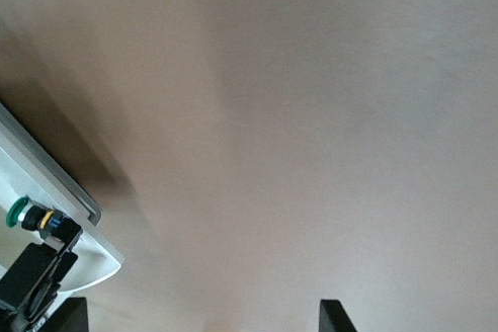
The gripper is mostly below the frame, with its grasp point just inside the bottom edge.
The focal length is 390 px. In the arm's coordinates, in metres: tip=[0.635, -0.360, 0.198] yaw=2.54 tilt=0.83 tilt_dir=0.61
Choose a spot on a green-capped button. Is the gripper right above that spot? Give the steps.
Green-capped button: at (28, 217)
Going straight down, the gripper lands at: (307, 65)
Gap right in the picture: about -0.262 m
Gap up in the picture: about -0.189 m
Picture right, in the arm's axes = (cos(yaw), sin(yaw)) = (cos(2.54), sin(2.54)) = (-0.824, 0.566)
Picture up, in the arm's axes = (-sin(yaw), cos(yaw)) = (-0.566, -0.824)
Move = gap right * picture right + gap up * picture up = -0.262 * (-0.824, 0.566) + (-0.189) * (-0.566, -0.824) = (0.323, 0.007) m
Target = tip + move = (0.635, -0.360) + (0.323, 0.007) = (0.958, -0.353) m
Distance to move = sqrt(0.323^2 + 0.007^2) = 0.323 m
Lined up (within 0.02 m)? 0.323 >= 0.02, so no
